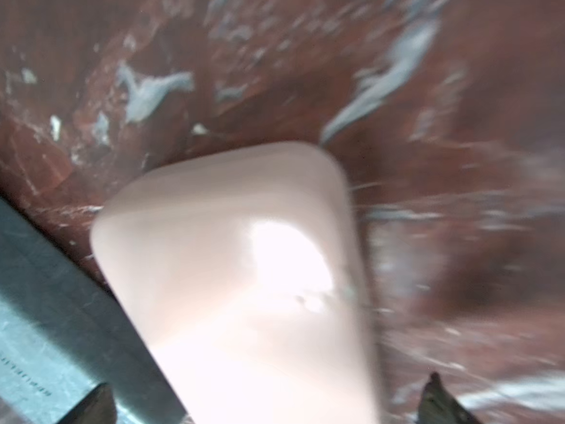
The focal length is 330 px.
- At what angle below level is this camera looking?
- 56°
